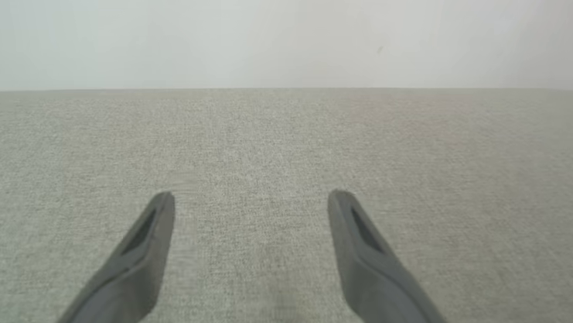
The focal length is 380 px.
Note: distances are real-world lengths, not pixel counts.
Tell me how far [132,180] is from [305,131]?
12.4 centimetres

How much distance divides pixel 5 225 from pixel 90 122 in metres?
0.113

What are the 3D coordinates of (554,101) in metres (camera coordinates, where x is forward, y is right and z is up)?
(0.380, 0.253, 0.056)

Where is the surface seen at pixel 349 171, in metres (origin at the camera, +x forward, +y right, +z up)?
(0.227, 0.037, -0.006)

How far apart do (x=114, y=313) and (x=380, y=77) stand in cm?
54.4

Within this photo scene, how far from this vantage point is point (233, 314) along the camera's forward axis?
13.9 centimetres

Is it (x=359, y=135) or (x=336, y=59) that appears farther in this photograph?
(x=336, y=59)

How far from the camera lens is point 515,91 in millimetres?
404

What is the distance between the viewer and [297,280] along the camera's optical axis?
15.5 cm

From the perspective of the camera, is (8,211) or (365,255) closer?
(365,255)

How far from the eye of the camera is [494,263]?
0.578 feet

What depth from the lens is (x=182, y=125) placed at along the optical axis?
26.3cm

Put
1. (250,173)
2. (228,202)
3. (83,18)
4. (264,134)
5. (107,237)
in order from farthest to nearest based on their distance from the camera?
(83,18), (264,134), (250,173), (228,202), (107,237)

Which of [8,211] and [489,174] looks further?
[489,174]

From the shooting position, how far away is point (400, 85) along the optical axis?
578 millimetres

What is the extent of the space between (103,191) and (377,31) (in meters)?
0.446

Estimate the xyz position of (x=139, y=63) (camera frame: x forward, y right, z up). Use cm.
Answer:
(48.0, -19.0, 12.7)

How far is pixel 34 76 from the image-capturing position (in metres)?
0.456

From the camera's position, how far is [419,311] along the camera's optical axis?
0.237 ft

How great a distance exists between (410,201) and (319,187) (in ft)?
0.159

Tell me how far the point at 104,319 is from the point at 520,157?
10.89 inches

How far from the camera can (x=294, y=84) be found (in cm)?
54.0

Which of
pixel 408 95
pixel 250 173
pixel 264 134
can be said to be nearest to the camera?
pixel 250 173
